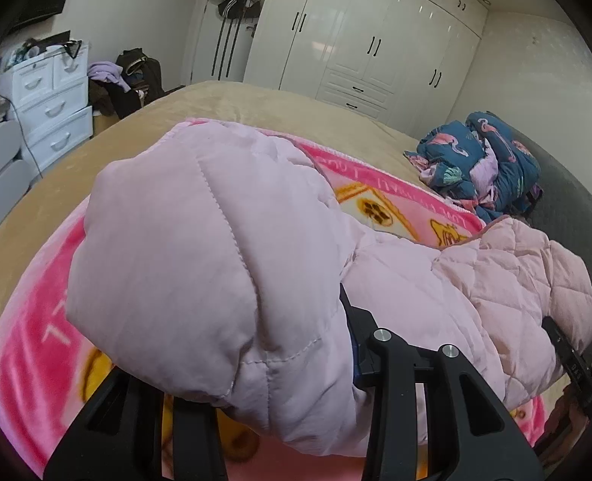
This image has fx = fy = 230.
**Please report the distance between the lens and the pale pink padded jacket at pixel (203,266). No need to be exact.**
5 cm

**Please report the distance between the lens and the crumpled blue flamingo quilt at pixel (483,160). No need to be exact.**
77 cm

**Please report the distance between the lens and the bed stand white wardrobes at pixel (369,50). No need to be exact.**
171 cm

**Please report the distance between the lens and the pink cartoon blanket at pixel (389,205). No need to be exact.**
55 cm

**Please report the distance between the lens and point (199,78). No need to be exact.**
239 cm

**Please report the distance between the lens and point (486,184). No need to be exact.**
76 cm

